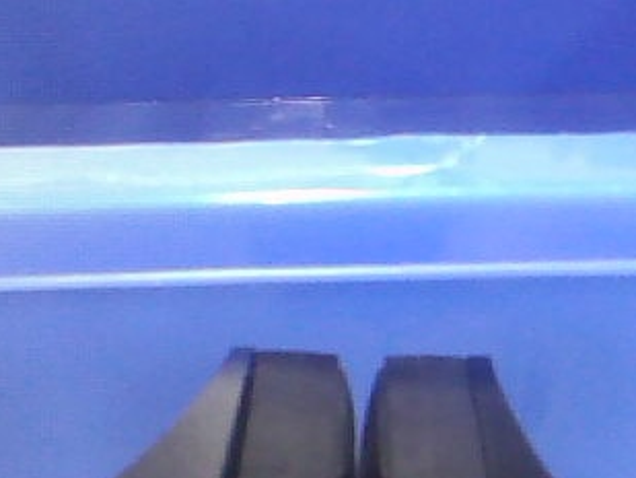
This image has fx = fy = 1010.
Query: Find the distance between the spot at column 464, row 340 and the camera. Give it in cm.
Result: Along the camera's viewing axis, the spot at column 464, row 340 is 16.2 cm out.
Query: Any idea how far the spot at column 66, row 301 is from the spot at column 87, row 254? Give it in cm.
Result: From the spot at column 66, row 301 to the spot at column 87, row 254 it is 1.2 cm.
Query: depth from camera for the spot at column 418, row 87
Give it in cm.
Result: Along the camera's viewing axis, the spot at column 418, row 87 is 49.5 cm out.
Query: What's the distance to the spot at column 577, row 427 from the camera position? Give it in cm.
Result: Relative to the camera, the spot at column 577, row 427 sits at a depth of 18.1 cm.
Query: Depth estimate for the spot at column 149, row 353, please. Give it in cm.
Result: The spot at column 149, row 353 has a depth from the camera of 16.3 cm.
Query: Which has the larger depth value, the spot at column 66, row 301 or the spot at column 550, row 448?
Result: Measured from the camera, the farther of the spot at column 66, row 301 and the spot at column 550, row 448 is the spot at column 550, row 448.
